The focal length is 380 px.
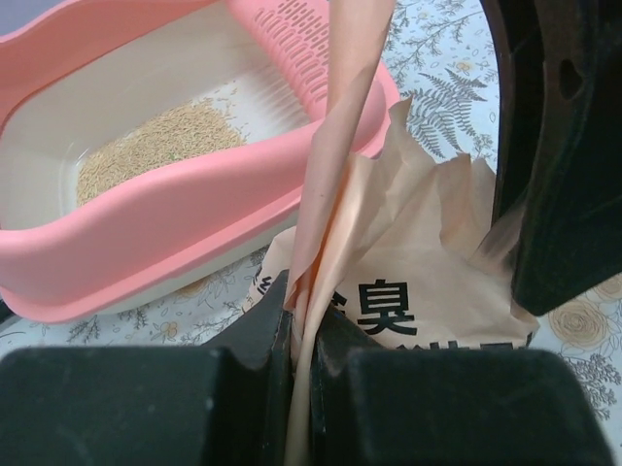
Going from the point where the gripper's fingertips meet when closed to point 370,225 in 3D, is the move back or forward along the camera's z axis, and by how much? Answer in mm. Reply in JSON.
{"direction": "back", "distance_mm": 37}

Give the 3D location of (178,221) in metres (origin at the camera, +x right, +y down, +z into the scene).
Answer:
(-0.085, -0.010, 0.259)

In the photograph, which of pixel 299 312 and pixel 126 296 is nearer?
pixel 299 312

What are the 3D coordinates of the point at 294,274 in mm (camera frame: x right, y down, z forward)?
(-2, 9, 92)

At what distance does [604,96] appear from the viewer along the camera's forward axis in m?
0.089

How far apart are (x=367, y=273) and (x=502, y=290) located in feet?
0.166

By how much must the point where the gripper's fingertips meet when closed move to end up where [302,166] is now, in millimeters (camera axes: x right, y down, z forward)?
(1, -68, 123)

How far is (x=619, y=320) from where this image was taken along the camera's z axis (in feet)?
0.921

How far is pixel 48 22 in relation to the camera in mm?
338

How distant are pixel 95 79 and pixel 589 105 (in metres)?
0.453

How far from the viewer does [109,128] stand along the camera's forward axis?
0.446 metres

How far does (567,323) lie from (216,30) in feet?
1.417

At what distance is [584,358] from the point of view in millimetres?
275

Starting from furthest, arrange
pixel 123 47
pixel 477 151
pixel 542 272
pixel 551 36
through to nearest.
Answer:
pixel 123 47 → pixel 477 151 → pixel 542 272 → pixel 551 36

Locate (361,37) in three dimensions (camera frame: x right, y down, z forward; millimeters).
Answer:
(12, -42, 80)

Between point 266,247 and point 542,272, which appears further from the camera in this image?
point 266,247

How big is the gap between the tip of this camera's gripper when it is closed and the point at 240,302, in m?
0.207

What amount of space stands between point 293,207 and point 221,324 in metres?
0.134

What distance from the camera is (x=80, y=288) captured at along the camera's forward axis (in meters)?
0.267

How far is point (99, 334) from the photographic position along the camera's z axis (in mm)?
358

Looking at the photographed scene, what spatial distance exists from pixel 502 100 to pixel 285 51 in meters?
0.259

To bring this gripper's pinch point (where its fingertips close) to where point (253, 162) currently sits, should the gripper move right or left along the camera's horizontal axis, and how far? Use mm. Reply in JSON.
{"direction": "left", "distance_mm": 32}

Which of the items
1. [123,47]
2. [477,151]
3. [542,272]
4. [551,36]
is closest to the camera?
[551,36]

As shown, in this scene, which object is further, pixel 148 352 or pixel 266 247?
pixel 266 247

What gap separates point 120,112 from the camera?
0.440 meters

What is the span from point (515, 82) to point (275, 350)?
0.114m

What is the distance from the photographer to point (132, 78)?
1.385 feet
